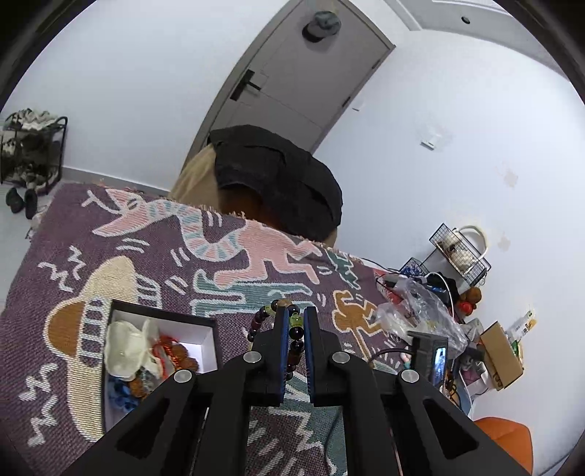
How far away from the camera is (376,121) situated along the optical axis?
4.031 ft

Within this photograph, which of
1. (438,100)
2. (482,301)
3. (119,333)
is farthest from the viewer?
(438,100)

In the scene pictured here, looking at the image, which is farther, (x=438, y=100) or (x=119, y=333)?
(x=438, y=100)

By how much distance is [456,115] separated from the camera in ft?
2.60

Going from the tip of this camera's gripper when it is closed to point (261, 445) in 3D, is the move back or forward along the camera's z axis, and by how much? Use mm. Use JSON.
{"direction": "forward", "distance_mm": 38}

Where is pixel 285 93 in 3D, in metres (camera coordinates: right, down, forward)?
(-0.066, -1.104, 1.255)

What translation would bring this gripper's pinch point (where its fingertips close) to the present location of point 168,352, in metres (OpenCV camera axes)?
(-0.120, 0.058, 0.046)

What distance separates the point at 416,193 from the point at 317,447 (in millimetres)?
1123

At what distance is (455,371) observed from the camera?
16.44 inches

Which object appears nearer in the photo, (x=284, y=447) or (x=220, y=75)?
(x=284, y=447)

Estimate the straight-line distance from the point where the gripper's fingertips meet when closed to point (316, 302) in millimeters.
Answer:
287

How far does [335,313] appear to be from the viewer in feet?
1.36

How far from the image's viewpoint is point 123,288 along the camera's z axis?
8.18 inches

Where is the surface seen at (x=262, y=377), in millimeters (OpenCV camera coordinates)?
(-11, 43, 71)

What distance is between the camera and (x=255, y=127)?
0.58 meters

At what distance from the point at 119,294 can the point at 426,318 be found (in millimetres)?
627

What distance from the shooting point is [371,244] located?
1.16m

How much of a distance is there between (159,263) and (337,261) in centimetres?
41.5

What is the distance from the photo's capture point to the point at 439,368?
0.614 ft

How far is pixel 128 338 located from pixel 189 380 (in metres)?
0.13

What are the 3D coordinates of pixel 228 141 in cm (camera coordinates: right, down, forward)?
(-17.0, -29.0, 50.9)

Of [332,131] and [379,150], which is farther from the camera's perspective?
[332,131]

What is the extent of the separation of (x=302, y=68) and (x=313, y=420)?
68.35 inches

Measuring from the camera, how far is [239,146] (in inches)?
20.55

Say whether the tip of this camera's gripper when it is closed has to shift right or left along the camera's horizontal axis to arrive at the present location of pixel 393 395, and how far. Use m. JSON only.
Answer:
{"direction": "right", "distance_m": 0.034}

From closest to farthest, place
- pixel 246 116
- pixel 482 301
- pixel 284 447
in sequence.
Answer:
pixel 284 447 < pixel 482 301 < pixel 246 116

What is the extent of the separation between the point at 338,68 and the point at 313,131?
0.57 meters
